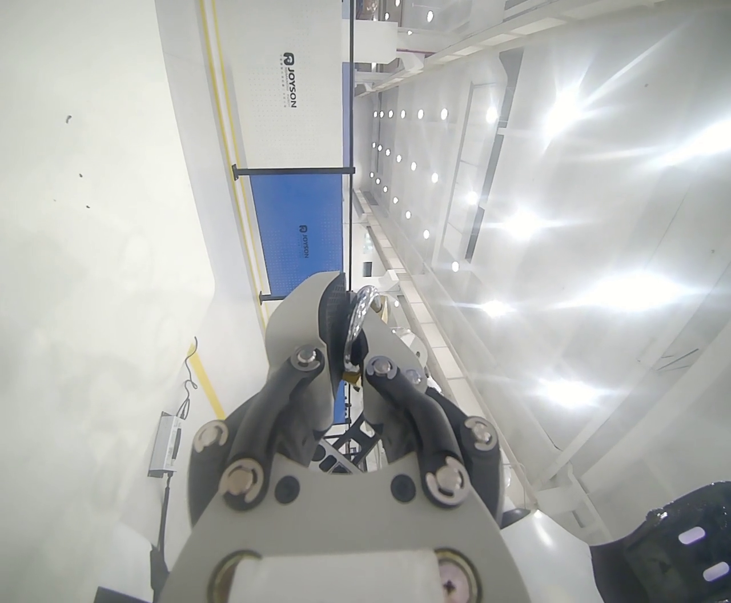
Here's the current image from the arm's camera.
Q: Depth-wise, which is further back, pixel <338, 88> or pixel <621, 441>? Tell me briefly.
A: Of the two, pixel <338, 88> and pixel <621, 441>, the farther is pixel <621, 441>.
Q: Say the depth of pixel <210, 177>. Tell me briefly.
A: From where the picture was taken, pixel <210, 177> is about 2.29 meters away.
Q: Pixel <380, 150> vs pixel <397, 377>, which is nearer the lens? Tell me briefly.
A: Of pixel <380, 150> and pixel <397, 377>, the shallower in depth is pixel <397, 377>.
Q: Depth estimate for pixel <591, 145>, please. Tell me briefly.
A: The range from the camera to pixel <591, 145> is 3.20 meters.
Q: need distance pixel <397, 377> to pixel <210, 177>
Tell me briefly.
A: Between pixel <397, 377> and pixel <210, 177>, the distance is 2.75 meters.
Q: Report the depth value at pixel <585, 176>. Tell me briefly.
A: Pixel <585, 176> lies at roughly 3.32 meters from the camera.
